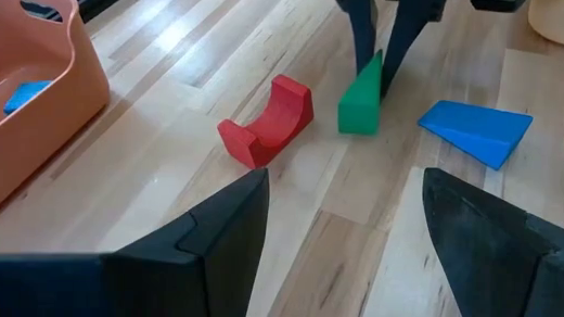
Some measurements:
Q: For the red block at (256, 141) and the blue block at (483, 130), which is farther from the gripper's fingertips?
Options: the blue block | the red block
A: the blue block
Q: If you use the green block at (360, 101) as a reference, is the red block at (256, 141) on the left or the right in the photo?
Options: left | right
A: left
